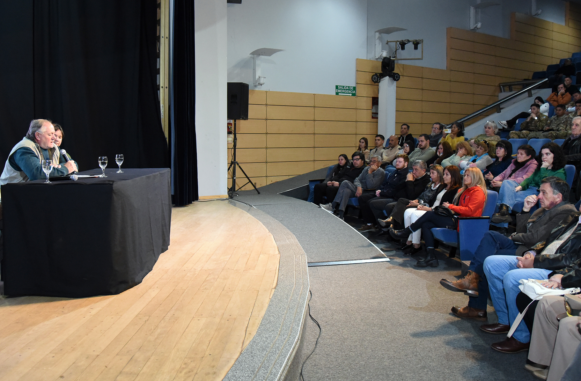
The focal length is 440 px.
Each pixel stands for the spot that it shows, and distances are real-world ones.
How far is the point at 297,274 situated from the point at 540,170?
9.45ft

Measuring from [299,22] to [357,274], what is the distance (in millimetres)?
6260

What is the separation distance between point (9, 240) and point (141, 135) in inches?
127

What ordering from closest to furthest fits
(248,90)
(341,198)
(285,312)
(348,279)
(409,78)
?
(285,312), (348,279), (341,198), (248,90), (409,78)

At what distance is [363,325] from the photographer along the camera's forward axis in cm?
261

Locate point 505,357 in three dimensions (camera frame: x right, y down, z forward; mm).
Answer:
(1095, 851, 2215)

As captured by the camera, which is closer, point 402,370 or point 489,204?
point 402,370

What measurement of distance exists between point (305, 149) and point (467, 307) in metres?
6.31

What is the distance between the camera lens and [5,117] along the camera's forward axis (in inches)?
176

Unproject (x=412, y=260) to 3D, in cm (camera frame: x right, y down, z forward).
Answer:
(114, 65, 404)

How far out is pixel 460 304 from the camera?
9.67 feet

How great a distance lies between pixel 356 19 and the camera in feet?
29.7

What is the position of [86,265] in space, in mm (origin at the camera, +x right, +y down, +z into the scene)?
(-1136, 418, 2470)

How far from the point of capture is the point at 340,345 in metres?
2.35

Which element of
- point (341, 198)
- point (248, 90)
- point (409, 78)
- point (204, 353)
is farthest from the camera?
point (409, 78)

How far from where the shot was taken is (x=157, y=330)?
2106 millimetres

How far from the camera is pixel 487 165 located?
17.8 ft

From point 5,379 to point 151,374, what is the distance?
53 cm

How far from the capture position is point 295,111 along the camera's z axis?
8.56m

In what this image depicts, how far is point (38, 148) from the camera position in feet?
9.74

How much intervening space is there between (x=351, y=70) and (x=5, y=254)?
786 cm

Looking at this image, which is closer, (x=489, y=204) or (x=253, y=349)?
(x=253, y=349)
